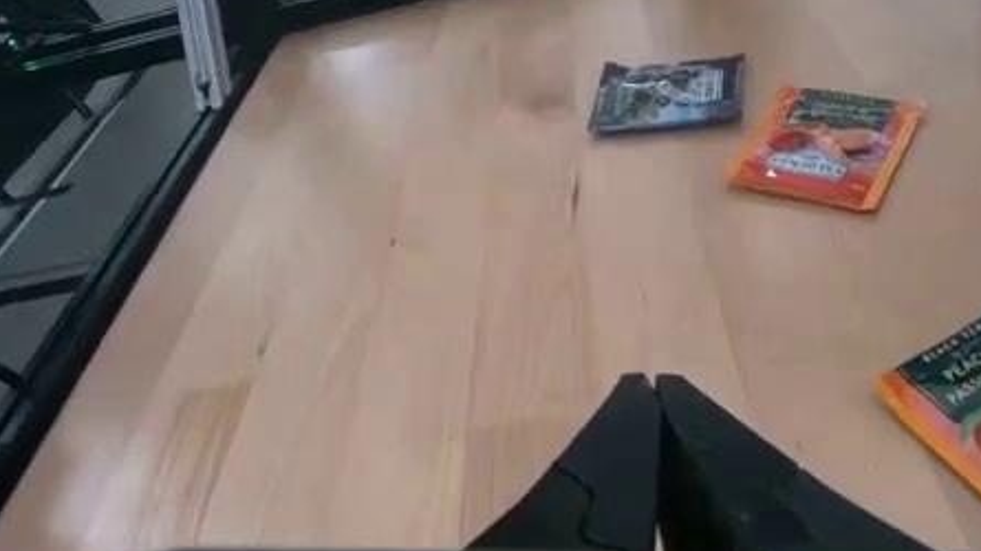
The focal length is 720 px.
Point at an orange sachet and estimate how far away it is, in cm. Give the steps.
Position in the image: (825, 150)
Endpoints: (758, 131), (901, 159)
Size in the image = sqrt((901 - 758)**2 + (159 - 131)**2) = 146 px
Actual size ~ 6.2 cm
Distance = focal length * actual size / size in the image = 720 * 6.2 / 146 = 30.6 cm
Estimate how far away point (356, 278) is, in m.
0.320
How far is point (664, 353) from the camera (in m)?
0.252
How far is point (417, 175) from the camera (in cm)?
37.2
